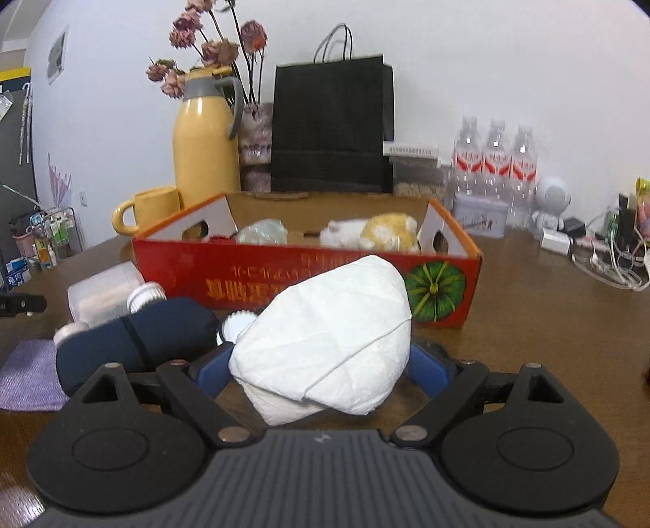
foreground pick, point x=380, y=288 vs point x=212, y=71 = point x=380, y=288
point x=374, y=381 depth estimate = 105 millimeters
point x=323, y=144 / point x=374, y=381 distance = 559 millimeters
